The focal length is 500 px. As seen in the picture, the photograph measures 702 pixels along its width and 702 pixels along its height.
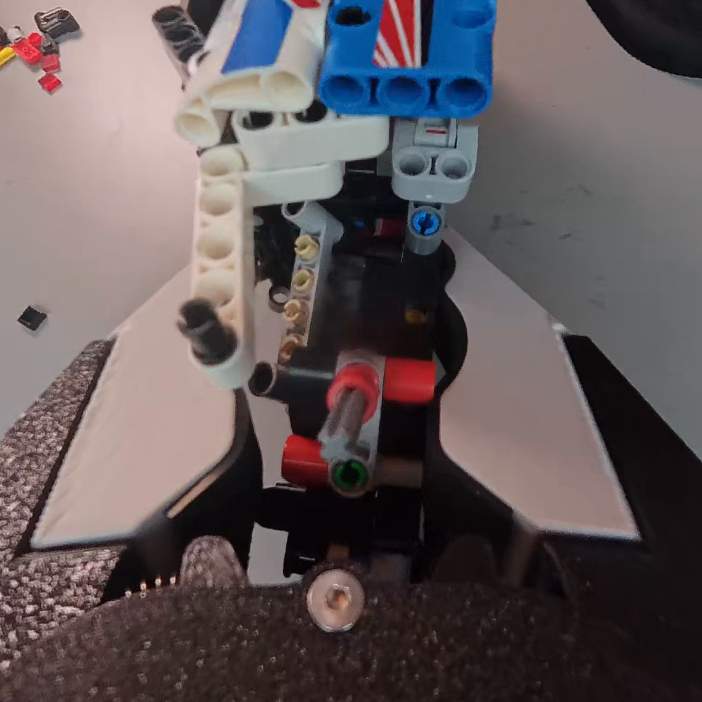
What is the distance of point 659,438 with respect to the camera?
0.08m

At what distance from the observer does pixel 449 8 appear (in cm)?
6.3

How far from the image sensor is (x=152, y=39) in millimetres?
242

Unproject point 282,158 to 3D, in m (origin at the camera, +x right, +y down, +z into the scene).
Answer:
(-0.011, -0.030, 0.073)

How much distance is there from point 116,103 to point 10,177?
60 mm

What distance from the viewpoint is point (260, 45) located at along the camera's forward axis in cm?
6.3

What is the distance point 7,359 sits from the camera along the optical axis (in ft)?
0.66

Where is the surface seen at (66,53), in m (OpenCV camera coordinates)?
(-0.151, -0.158, 0.243)

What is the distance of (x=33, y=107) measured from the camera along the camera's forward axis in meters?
0.23

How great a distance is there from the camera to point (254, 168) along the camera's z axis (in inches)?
2.94

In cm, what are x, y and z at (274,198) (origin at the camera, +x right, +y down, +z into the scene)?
(-1.3, -2.5, 7.8)

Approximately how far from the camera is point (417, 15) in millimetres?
64

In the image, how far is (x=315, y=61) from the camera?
6.4 centimetres

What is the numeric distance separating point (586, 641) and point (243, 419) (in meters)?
0.05

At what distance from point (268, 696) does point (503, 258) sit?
177mm

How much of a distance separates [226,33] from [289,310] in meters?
0.05
